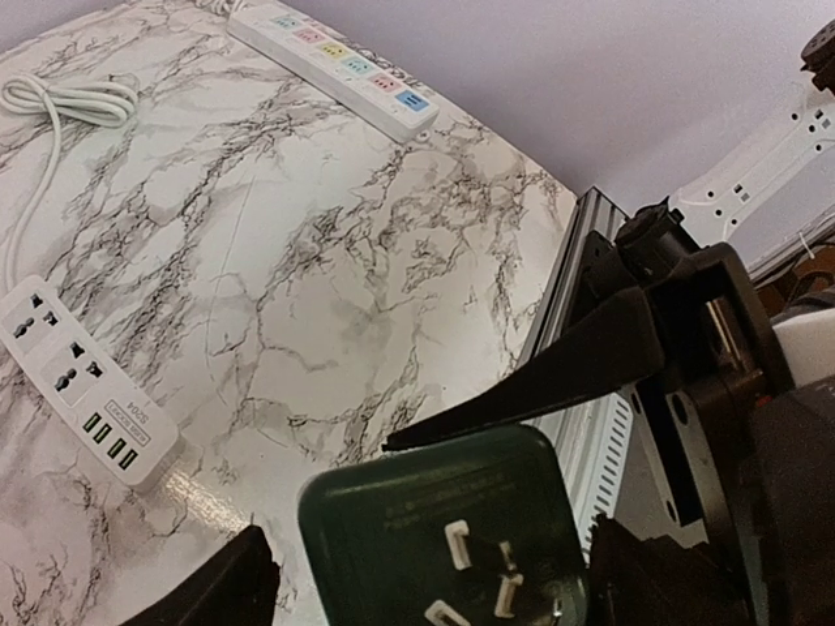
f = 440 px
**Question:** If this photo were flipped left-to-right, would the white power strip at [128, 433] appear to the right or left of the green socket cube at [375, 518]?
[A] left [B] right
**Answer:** [B]

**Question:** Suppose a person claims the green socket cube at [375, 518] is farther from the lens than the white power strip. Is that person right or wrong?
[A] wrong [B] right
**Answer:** [A]

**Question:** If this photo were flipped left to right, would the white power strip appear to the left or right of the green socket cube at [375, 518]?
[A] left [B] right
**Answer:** [B]

